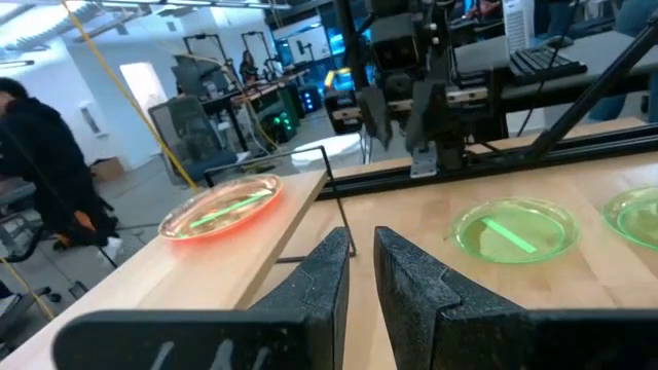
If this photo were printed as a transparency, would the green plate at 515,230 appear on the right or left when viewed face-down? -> Left
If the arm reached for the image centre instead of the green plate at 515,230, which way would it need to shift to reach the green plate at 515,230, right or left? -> Right
